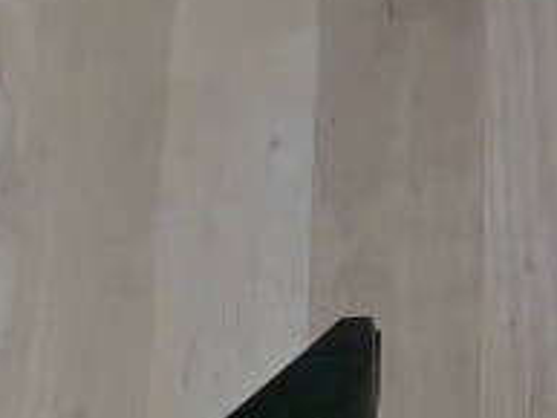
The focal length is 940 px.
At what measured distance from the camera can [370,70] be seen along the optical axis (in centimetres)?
25.8

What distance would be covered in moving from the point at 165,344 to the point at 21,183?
0.070 meters

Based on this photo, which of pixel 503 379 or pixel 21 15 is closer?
pixel 503 379

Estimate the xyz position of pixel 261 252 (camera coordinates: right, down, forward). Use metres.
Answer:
(-0.004, 0.012, 0.262)

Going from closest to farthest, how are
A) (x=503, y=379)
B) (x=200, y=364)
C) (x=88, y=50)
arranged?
1. (x=503, y=379)
2. (x=200, y=364)
3. (x=88, y=50)

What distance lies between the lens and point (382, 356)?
0.245 m

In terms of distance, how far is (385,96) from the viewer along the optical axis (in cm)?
25.5

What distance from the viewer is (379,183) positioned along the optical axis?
0.252m

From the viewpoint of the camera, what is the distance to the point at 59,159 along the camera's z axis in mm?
290

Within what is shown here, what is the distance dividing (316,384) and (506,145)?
6.61 inches

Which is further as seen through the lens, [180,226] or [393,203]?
[180,226]

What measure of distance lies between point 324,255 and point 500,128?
0.058 metres

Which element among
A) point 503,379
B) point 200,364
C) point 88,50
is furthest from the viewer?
point 88,50

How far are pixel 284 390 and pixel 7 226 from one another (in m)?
0.223

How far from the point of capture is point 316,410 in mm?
80

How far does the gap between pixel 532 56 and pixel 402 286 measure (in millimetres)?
70

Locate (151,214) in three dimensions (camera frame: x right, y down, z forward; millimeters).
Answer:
(-36, 2, 276)

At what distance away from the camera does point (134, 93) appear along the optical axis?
28.4 centimetres

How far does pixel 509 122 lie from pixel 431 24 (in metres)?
0.036

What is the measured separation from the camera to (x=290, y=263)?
25.8 centimetres

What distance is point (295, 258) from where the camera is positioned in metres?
0.258

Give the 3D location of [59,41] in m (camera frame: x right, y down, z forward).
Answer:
(-0.066, -0.052, 0.297)

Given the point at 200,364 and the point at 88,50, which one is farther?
the point at 88,50
